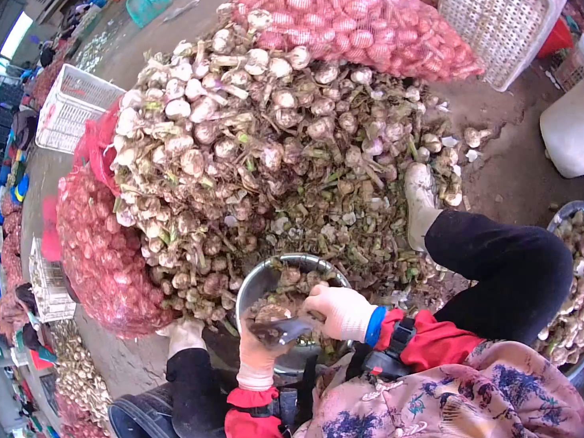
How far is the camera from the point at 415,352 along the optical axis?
10.74 inches

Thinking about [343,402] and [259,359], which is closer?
[343,402]

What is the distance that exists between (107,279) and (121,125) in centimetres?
46.1

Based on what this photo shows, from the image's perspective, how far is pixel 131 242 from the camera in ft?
2.259

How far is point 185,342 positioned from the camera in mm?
645

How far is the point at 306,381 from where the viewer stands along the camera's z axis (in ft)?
1.546

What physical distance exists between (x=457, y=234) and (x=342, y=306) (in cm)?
23.9

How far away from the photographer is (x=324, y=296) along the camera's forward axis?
1.241ft

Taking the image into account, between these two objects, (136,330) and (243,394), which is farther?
(136,330)

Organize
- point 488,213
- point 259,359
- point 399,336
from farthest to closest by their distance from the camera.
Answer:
point 488,213
point 259,359
point 399,336

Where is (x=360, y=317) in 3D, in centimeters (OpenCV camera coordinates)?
(10.1, 14.5, 33.3)

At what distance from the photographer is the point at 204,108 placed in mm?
469

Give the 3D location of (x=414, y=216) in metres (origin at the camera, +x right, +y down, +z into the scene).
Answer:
(0.310, -0.008, 0.570)

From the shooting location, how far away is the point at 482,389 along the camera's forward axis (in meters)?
0.144

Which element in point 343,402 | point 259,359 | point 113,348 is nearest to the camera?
point 343,402

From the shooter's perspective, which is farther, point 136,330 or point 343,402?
point 136,330

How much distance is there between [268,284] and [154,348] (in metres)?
0.723

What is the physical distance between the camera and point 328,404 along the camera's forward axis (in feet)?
0.863

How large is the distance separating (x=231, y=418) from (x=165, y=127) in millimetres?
549

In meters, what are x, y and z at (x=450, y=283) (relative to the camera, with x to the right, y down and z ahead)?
(0.476, 0.189, 0.608)

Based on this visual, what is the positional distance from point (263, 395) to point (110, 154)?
74.2 centimetres

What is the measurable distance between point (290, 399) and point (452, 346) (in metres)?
0.274

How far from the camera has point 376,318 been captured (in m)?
0.327
